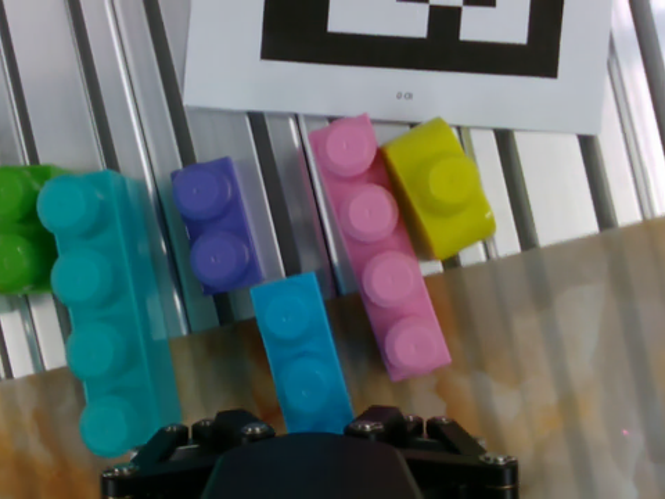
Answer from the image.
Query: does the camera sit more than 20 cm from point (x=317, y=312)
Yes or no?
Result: Yes
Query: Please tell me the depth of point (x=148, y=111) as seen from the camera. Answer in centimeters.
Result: 32.4 cm
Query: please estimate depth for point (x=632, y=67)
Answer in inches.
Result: 12.7 in
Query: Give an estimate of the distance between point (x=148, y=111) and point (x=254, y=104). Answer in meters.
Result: 0.055 m
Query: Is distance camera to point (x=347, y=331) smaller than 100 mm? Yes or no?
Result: No
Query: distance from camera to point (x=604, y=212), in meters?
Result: 0.322 m
